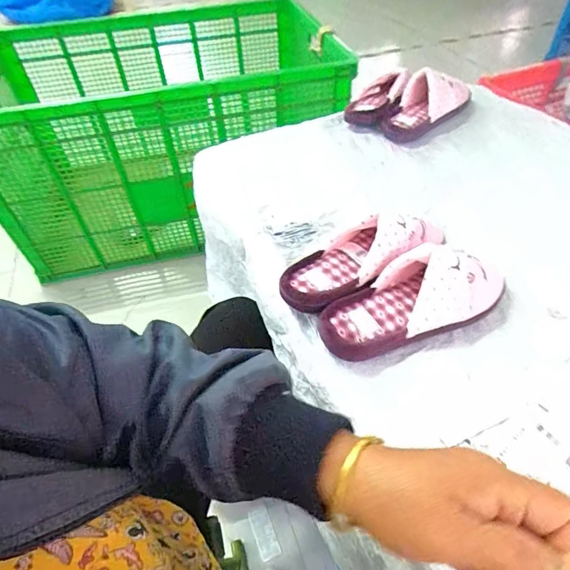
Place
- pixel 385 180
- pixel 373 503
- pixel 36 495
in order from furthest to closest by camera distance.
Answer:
pixel 385 180 → pixel 373 503 → pixel 36 495

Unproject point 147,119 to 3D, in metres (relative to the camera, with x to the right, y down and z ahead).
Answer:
(-0.342, -0.410, 1.002)

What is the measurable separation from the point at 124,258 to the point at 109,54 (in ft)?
2.38

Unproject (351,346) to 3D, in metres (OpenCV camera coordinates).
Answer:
(0.070, 0.065, 0.427)

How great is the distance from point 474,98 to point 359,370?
0.67 metres

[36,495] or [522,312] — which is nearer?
[36,495]

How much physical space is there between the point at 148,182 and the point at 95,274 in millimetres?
374

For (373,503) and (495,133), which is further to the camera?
(495,133)

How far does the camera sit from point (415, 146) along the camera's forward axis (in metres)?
0.74

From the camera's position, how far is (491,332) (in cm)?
46.6

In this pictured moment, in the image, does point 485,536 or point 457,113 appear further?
point 457,113

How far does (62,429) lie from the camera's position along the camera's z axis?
22.1 cm

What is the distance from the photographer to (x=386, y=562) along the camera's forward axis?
372 mm

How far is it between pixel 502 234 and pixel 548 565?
472 millimetres

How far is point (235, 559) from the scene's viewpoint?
29.16 inches

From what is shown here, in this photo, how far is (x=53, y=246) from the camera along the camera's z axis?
114.7 centimetres

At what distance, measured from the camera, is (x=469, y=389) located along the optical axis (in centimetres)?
41.5

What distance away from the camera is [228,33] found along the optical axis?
152.3 centimetres

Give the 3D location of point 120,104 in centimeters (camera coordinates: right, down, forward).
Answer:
(-38.1, -41.7, 93.4)

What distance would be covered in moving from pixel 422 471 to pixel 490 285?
0.31 meters

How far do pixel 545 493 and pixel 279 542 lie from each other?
711 mm

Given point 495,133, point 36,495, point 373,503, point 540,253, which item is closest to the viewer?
point 36,495

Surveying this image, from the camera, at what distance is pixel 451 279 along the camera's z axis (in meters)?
0.43
